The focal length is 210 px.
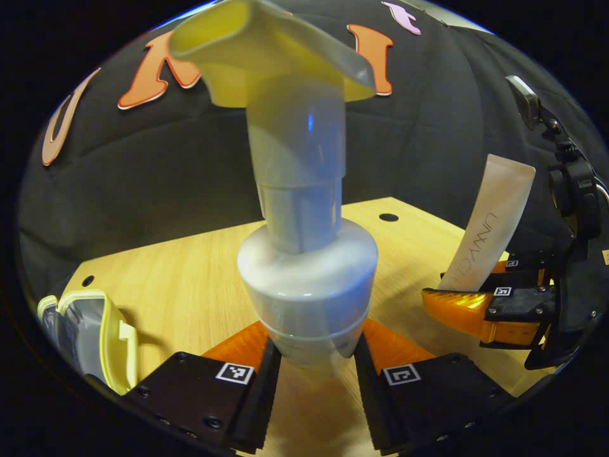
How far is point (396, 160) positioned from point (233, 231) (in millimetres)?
580

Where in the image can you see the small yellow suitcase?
[85, 331]

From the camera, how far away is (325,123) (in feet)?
0.17

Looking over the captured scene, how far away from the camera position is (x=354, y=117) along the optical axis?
46.8cm

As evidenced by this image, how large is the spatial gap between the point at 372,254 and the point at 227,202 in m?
0.48

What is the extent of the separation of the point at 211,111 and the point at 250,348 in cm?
47.7

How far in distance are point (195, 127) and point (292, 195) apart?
443 mm

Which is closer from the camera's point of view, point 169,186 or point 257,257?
point 257,257

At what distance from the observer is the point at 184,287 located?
328 mm

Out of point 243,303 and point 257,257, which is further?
point 243,303

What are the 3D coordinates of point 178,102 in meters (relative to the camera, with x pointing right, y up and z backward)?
(-0.277, 0.306, -0.291)

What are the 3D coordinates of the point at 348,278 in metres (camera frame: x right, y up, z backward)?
(0.015, -0.019, -0.065)

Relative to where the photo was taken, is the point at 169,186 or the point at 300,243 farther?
the point at 169,186

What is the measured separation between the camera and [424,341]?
19.2 cm

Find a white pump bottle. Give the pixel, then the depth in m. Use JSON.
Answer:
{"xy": [307, 279], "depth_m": 0.066}

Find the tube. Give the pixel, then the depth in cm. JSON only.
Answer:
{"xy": [491, 228], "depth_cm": 11.6}

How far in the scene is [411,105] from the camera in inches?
19.19

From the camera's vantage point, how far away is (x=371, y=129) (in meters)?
0.51

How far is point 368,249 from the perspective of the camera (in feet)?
0.24

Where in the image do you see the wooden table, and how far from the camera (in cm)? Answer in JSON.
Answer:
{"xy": [193, 279], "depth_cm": 35.0}

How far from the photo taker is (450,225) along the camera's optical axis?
0.47 meters
